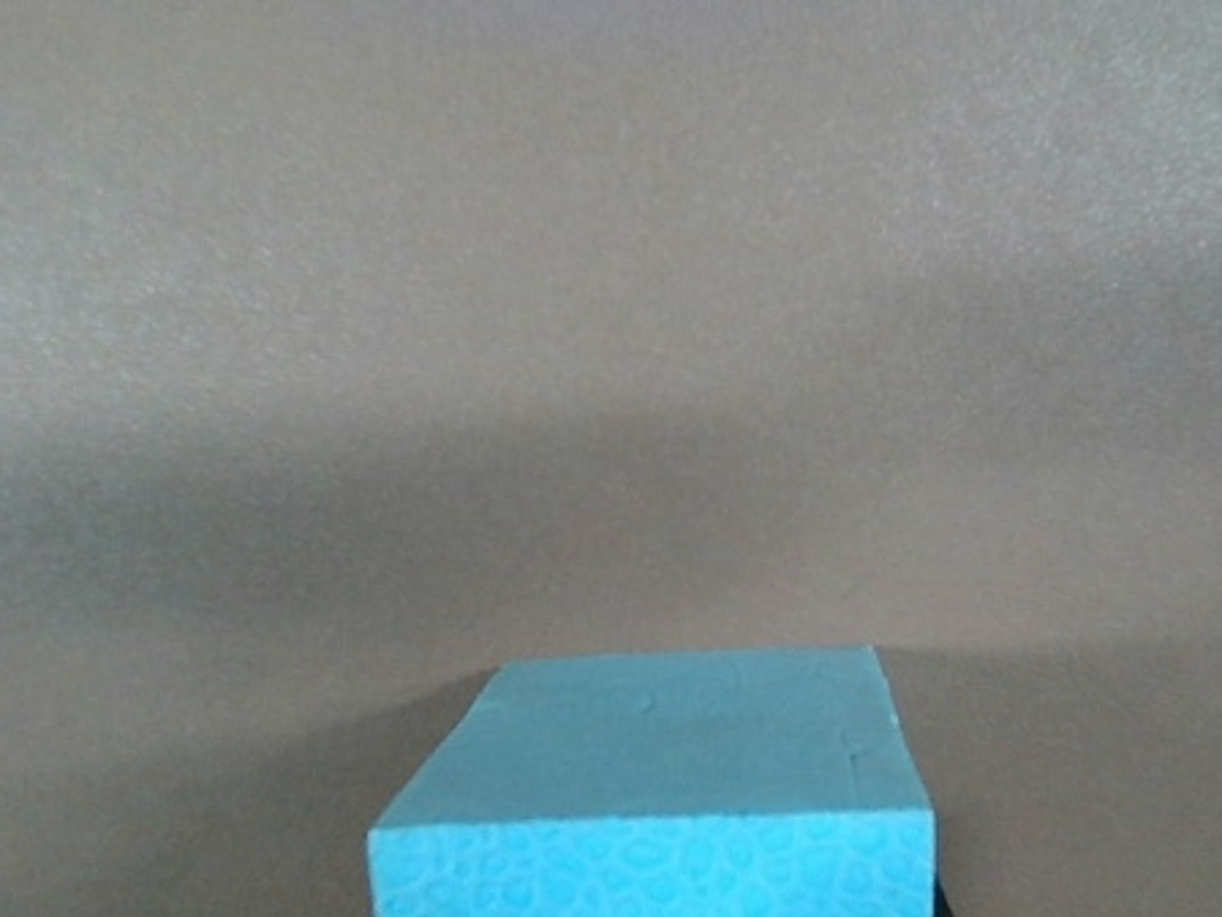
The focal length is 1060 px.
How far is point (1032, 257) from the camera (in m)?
0.158
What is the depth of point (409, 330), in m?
0.156
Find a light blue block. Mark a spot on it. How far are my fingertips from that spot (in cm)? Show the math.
Where the fingertips would meet: at (688, 866), depth ≈ 16.4 cm
Light blue block: at (651, 880), depth ≈ 10.8 cm
Ahead = object depth - fingertip depth = 10.8 - 16.4 = -5.6 cm
Right of the fingertips ≈ 0.0 cm
Down from the fingertips ≈ -1.9 cm
Distance = √(ahead² + right² + down²) = √((-5.6)² + 0.0² + (-1.9)²) = 5.9 cm
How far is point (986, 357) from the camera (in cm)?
16.0
